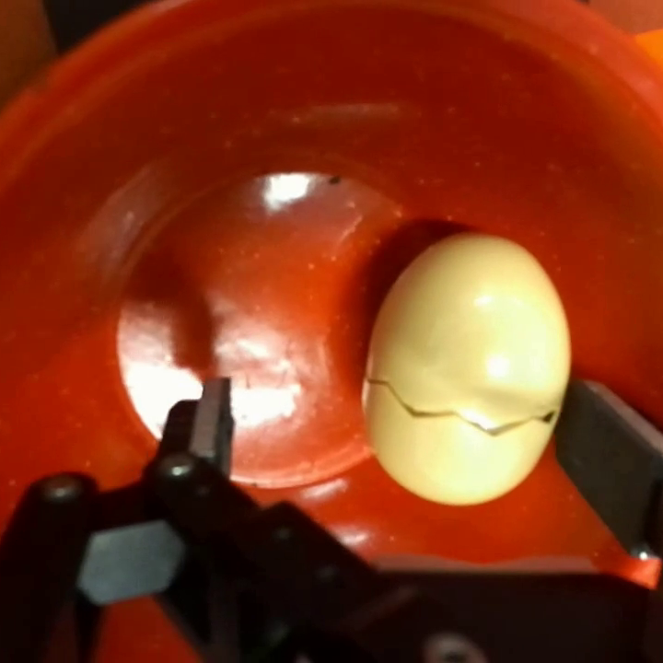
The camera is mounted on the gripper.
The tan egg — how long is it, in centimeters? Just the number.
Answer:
6.1
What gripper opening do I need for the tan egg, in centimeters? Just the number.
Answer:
4.2
